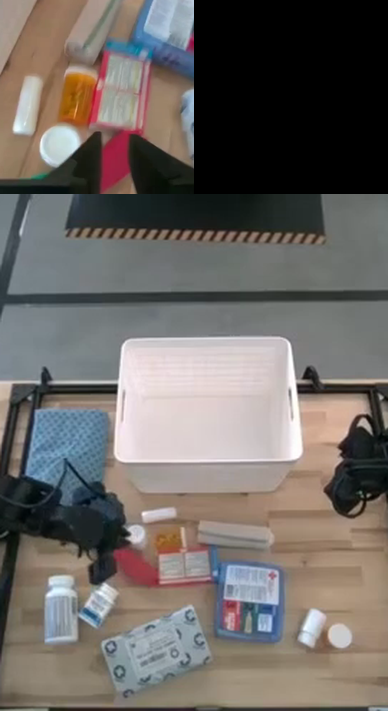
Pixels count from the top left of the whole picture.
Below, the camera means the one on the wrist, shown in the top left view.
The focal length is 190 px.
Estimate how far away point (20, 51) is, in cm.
29.7
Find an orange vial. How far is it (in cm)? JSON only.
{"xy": [77, 94], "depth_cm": 26.1}
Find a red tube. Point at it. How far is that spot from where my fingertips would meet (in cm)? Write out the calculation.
Where the fingertips would meet: pixel (115, 140), depth ≈ 11.0 cm
Red tube: pixel (114, 166), depth ≈ 23.2 cm
Ahead = object depth − fingertip depth = 23.2 − 11.0 = 12.2 cm
Right of the fingertips ≈ 1.0 cm
Down from the fingertips ≈ 5.4 cm
Total distance = √(ahead² + right² + down²) = √(12.2² + 1.0² + 5.4²) = 13.4 cm
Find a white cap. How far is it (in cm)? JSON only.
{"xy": [59, 145], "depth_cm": 20.4}
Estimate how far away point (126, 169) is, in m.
0.235
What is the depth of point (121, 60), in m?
0.287
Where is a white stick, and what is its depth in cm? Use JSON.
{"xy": [27, 105], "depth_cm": 25.3}
